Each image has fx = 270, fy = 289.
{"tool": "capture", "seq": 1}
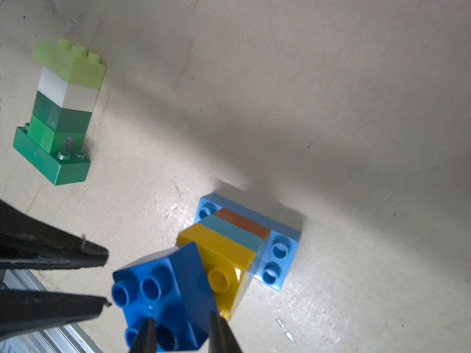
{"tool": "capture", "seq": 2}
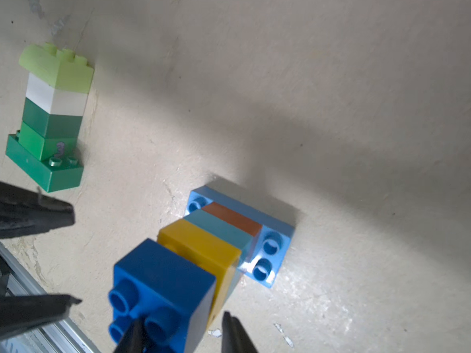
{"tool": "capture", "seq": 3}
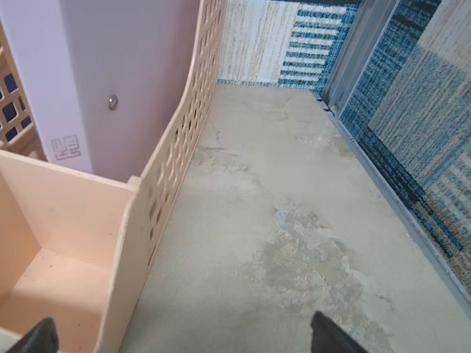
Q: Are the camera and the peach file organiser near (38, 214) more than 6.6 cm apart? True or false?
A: True.
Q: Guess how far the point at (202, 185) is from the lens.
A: 26.9 cm.
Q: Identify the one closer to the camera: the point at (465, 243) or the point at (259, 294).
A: The point at (259, 294).
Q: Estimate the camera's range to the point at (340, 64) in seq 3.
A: 48.0 cm.
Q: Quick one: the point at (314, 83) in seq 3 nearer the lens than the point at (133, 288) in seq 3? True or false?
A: False.
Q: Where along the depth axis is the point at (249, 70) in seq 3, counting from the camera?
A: 45.5 cm.
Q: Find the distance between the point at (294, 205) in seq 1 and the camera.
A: 17.6 cm.
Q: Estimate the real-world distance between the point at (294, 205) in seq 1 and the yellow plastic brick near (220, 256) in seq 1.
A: 7.8 cm.
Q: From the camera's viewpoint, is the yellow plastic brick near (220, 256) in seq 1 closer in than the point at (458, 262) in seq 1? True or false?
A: True.
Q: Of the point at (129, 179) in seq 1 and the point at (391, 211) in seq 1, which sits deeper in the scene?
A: The point at (129, 179) in seq 1.
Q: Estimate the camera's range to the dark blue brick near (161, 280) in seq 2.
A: 8.4 cm.
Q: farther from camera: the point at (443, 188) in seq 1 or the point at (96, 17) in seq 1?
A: The point at (96, 17) in seq 1.
